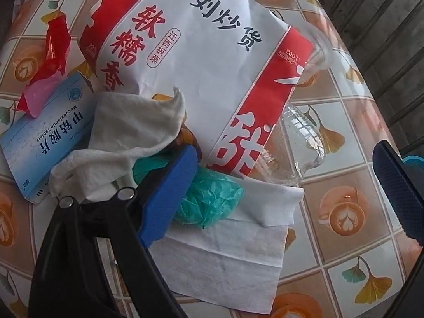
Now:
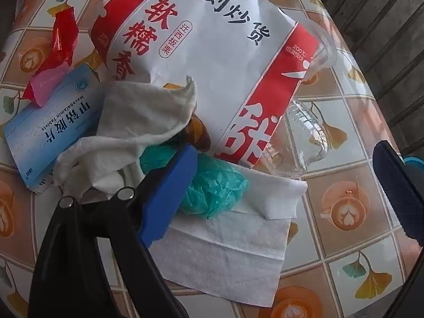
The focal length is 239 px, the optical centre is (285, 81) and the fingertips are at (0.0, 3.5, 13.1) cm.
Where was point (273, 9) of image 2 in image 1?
[265, 13]
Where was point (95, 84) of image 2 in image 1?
[88, 93]
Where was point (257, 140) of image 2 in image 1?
[249, 151]
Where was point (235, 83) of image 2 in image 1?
[225, 91]
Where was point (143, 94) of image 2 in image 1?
[131, 106]
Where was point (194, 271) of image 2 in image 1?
[190, 279]
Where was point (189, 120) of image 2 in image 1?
[178, 132]
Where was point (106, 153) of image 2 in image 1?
[97, 166]
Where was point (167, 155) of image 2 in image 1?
[159, 166]
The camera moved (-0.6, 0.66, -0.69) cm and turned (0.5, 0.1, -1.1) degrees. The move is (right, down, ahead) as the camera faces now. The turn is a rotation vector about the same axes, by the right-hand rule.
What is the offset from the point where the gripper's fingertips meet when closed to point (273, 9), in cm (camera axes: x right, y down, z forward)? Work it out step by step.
Same point in image 1: (265, 13)
Lens distortion: small
Without the rotation = (265, 13) rotated by (-0.5, -0.1, 1.1) degrees = (266, 15)
Parallax in x = 266 - 273 = -7 px, too small to triangulate
Estimated depth ≈ 20.0 cm
Right of the camera ≈ -1.0 cm
Down from the camera ≈ -6.2 cm
Offset = (right, down, depth) - fingertips = (-1.0, -6.2, 20.0) - (0.0, 3.5, 13.1) = (-1.0, -9.7, 6.9) cm
Between the fingers? no
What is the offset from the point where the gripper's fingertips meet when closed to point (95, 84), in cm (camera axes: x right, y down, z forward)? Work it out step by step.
Same point in image 1: (88, 93)
Lens distortion: too large to triangulate
Estimated depth ≈ 18.0 cm
Right of the camera ≈ -18.7 cm
Down from the camera ≈ 0.3 cm
Offset = (right, down, depth) - fingertips = (-18.7, 0.3, 18.0) - (0.0, 3.5, 13.1) = (-18.7, -3.2, 4.9) cm
Between the fingers? no
